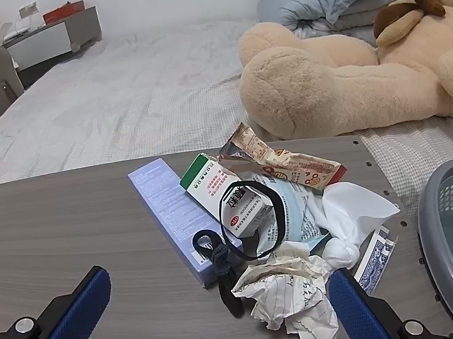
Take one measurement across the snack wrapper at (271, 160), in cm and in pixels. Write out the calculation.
Real span ≈ 11.2 cm
Edge pixels: (226, 142), (328, 184)
Span in pixels = √((328 − 226)² + (184 − 142)²) = 110 px
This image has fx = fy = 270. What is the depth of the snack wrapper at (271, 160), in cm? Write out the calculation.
Depth = focal length × real span / span in pixels = 270 × 11.2 / 110 = 27.5 cm
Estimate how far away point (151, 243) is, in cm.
26.5
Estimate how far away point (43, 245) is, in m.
0.272
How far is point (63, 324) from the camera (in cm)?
6.9
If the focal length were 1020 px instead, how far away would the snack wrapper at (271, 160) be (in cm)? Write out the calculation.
Depth = focal length × real span / span in pixels = 1020 × 11.2 / 110 = 103.9 cm
